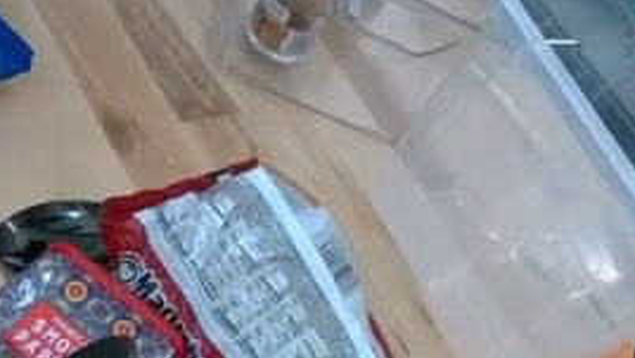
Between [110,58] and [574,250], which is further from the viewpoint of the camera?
[110,58]

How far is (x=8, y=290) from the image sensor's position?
0.269 meters

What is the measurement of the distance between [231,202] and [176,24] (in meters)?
0.179

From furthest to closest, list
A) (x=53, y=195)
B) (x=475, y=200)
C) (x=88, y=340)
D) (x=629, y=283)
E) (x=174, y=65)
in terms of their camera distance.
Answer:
(x=174, y=65) > (x=475, y=200) > (x=53, y=195) > (x=629, y=283) > (x=88, y=340)

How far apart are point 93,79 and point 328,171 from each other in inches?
5.37

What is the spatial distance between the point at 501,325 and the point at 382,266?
0.239 ft

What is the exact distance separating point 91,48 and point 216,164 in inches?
3.55

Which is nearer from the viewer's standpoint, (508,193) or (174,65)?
(508,193)

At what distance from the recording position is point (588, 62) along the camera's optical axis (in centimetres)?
45.7

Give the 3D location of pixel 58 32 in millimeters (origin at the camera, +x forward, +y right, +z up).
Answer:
(407, -135, 75)

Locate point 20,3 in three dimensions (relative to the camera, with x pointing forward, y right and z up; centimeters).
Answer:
(40.6, -15.4, 9.0)

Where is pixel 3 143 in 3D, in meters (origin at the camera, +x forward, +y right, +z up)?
(0.351, -0.142, 0.016)

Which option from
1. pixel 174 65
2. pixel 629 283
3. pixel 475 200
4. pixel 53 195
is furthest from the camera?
pixel 174 65

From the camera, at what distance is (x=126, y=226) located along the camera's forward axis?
290 mm

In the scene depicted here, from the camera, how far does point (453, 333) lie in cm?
41.3

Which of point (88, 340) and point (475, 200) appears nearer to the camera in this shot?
point (88, 340)

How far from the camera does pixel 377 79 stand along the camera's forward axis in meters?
0.517

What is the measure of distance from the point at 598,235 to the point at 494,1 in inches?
4.34

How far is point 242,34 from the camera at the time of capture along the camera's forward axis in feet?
1.566

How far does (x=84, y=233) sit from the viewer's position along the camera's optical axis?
318 millimetres

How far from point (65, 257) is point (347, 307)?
0.379 ft

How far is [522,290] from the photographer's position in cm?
36.4

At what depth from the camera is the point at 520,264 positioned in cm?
36.3
